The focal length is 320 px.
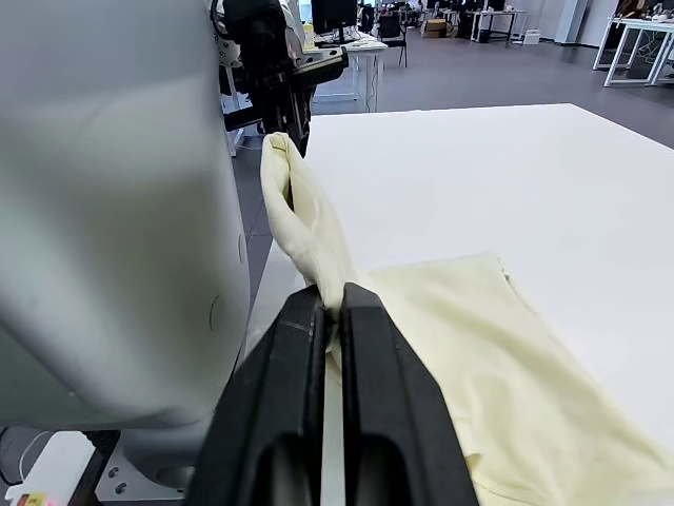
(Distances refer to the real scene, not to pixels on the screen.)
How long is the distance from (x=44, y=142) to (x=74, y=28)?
3.6 cm

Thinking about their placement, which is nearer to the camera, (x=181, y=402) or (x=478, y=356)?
(x=181, y=402)

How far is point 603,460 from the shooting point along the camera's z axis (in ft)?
0.585

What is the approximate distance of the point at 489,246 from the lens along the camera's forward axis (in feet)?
1.221

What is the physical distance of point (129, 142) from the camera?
0.373 feet

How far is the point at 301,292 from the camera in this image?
0.085 m

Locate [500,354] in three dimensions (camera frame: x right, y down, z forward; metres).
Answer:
(0.121, 0.061, 0.236)

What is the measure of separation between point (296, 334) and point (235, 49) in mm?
269

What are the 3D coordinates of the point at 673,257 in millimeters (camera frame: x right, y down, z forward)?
(367, -15, 343)

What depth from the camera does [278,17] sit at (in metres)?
0.228

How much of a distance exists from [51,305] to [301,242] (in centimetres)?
7.8

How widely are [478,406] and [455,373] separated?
2.6 centimetres

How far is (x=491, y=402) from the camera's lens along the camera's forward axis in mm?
208

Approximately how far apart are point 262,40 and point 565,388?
321 millimetres

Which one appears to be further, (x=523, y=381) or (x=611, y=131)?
(x=611, y=131)

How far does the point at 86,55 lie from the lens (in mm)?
96

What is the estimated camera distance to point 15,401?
0.115m

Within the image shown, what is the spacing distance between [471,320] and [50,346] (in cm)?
25.8

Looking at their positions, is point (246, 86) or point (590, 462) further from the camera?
point (246, 86)

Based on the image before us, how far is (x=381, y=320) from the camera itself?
2.87 inches

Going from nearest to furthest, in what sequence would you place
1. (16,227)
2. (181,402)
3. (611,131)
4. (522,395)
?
(16,227), (181,402), (522,395), (611,131)

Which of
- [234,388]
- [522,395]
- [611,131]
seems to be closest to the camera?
[234,388]

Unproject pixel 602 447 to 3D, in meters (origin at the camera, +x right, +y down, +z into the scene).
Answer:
(0.154, 0.101, 0.182)
